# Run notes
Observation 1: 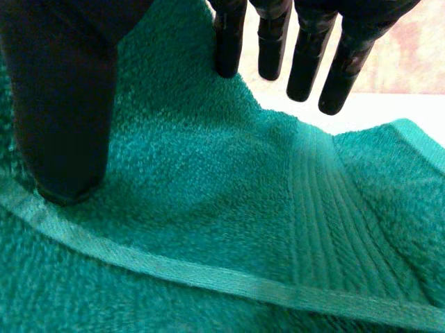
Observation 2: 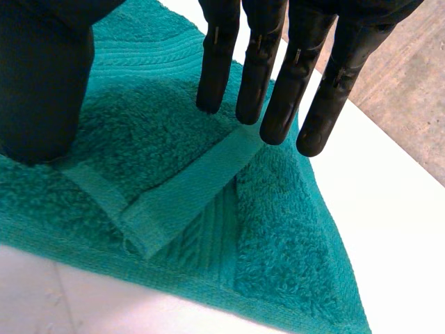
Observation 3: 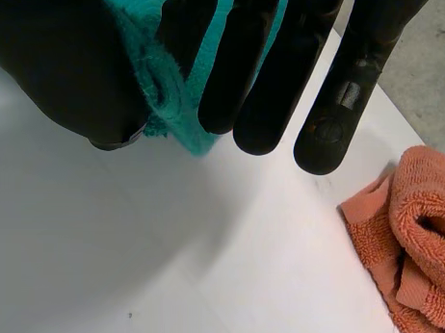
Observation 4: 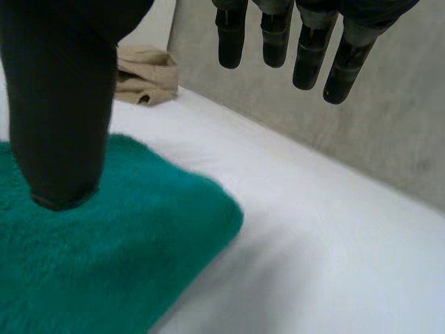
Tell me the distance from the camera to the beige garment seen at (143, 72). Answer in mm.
636
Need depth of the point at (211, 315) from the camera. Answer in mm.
194
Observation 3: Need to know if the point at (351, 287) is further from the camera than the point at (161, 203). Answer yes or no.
yes
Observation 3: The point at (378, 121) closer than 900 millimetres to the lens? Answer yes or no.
yes
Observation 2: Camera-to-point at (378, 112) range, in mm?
499
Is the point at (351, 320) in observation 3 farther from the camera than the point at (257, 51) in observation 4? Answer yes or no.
no
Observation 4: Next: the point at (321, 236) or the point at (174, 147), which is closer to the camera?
point at (321, 236)
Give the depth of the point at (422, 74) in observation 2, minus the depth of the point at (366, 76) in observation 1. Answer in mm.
-79
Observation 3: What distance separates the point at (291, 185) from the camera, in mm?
246
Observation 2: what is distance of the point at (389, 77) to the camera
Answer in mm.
483
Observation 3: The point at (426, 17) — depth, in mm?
545
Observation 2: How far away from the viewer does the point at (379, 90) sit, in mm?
495
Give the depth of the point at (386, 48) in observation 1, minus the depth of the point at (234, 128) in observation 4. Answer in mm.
-145
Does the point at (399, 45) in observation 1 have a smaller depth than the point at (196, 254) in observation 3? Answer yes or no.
no
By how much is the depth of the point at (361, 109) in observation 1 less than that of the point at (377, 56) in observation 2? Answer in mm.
99
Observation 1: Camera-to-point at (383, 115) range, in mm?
346
